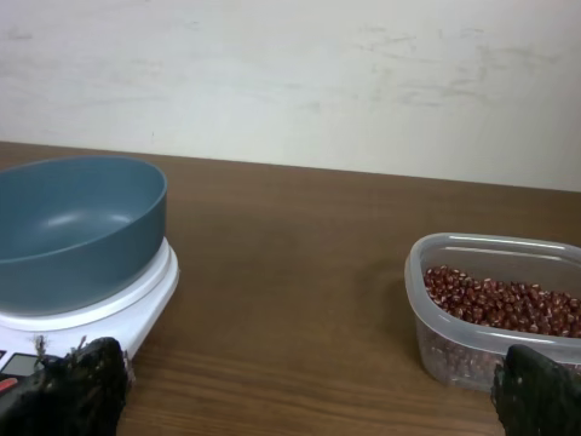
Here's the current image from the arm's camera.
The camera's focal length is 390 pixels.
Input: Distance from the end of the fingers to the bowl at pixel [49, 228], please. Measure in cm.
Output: Distance is 36.1 centimeters.
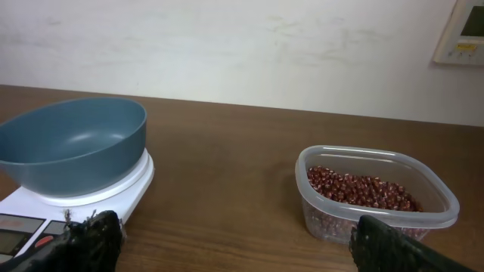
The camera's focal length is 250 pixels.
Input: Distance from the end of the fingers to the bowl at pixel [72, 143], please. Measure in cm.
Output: Distance is 36.0 centimeters.
